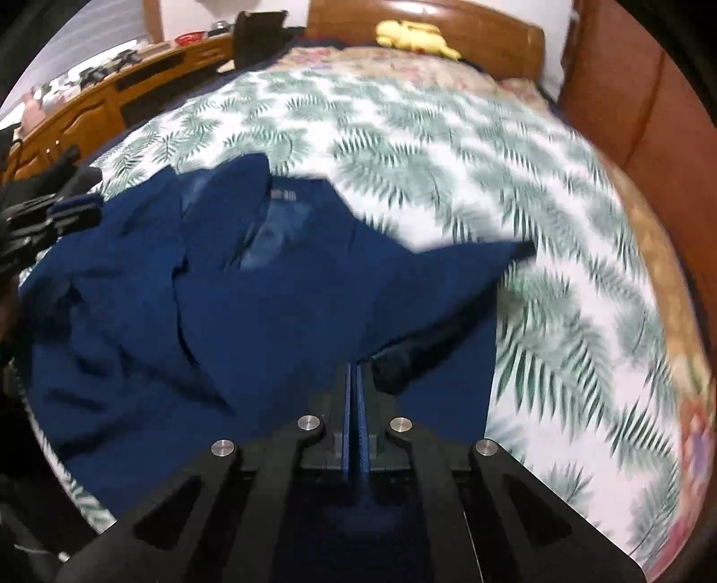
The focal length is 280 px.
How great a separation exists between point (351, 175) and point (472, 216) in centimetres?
15.7

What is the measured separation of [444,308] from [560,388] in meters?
0.13

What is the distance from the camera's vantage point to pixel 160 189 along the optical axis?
0.26 m

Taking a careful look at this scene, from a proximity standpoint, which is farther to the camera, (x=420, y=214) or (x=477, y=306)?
(x=420, y=214)

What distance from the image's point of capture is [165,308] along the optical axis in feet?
0.56

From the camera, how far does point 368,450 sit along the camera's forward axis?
0.07 metres

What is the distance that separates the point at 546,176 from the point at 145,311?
55.7 centimetres

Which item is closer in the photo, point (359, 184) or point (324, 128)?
point (359, 184)

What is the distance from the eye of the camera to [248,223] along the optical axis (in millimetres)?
243

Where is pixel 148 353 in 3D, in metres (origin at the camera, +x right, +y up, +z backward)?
(-0.137, -0.038, -0.148)

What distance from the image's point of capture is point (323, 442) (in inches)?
2.68

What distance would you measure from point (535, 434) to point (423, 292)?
13.1 cm

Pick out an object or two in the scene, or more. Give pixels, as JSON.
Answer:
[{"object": "wooden desk", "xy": [112, 90]}]

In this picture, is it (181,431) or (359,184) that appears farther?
(359,184)

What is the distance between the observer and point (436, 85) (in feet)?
2.42

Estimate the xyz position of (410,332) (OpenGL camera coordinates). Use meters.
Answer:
(0.033, -0.019, -0.150)

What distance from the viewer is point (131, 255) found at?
0.666ft

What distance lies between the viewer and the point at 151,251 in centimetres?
20.7
